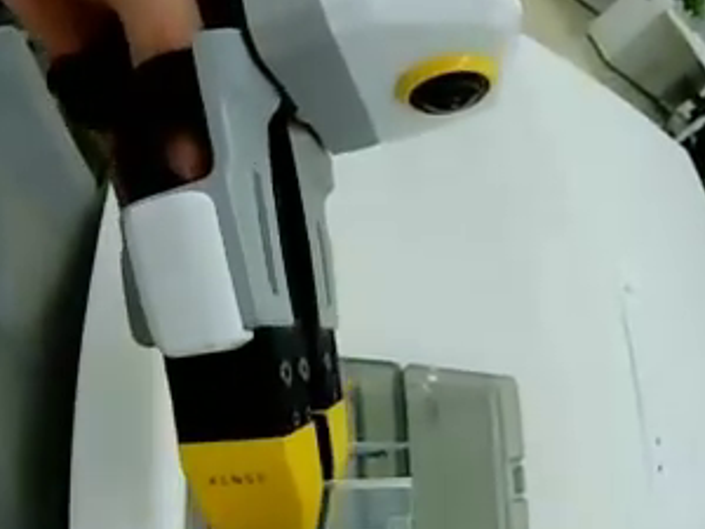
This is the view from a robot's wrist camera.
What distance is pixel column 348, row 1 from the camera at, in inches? Roughly 3.6 in
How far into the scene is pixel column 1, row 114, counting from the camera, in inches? Roughly 7.8 in
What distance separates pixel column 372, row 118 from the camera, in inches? Roughly 5.4 in
